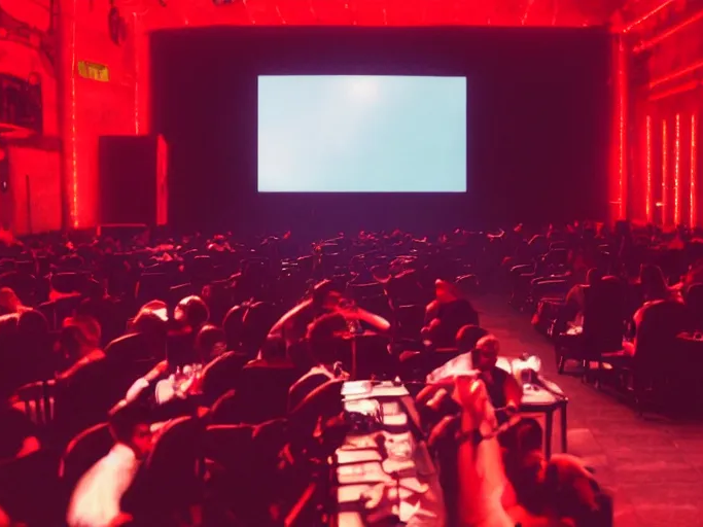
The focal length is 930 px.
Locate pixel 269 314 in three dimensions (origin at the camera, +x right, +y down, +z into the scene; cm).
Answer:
(-51, 32, 579)

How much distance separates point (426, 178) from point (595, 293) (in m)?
12.9

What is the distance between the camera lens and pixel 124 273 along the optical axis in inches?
398

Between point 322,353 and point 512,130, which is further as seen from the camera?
point 512,130

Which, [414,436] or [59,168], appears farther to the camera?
[59,168]

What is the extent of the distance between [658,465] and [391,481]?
241 centimetres

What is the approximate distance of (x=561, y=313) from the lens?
8891mm

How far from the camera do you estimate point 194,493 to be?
322 centimetres

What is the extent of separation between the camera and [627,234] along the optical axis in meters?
15.3

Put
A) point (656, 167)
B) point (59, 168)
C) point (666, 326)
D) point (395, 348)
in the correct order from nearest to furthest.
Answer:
point (666, 326), point (395, 348), point (59, 168), point (656, 167)

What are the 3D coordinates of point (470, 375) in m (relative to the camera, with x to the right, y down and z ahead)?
(0.57, 0.53, 4.44)

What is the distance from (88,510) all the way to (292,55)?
60.0 feet

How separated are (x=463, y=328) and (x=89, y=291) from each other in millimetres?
3362

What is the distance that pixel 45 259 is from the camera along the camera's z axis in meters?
10.00

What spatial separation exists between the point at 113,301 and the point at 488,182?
14.2 m

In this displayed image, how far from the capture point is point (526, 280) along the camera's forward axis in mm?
13009

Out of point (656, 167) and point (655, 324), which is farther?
point (656, 167)

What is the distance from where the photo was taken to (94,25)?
55.7 feet

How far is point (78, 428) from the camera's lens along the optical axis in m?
4.54

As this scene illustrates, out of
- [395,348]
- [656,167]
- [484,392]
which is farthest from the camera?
[656,167]

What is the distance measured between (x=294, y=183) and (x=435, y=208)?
3.22 metres

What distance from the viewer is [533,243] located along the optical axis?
51.0 feet

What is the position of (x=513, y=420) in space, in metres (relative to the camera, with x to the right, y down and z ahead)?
(0.64, 0.62, 3.69)
